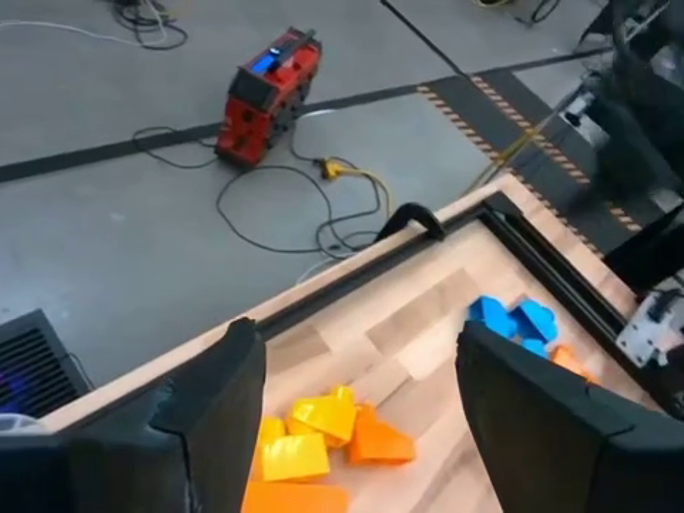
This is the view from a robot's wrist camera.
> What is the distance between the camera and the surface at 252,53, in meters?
approx. 2.33 meters
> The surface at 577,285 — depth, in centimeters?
approx. 78 centimeters
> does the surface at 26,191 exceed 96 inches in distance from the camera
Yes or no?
no
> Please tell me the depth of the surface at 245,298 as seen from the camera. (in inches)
approx. 59 inches
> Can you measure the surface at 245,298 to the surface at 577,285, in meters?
approx. 1.02 meters
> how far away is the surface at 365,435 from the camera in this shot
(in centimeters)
approx. 46 centimeters
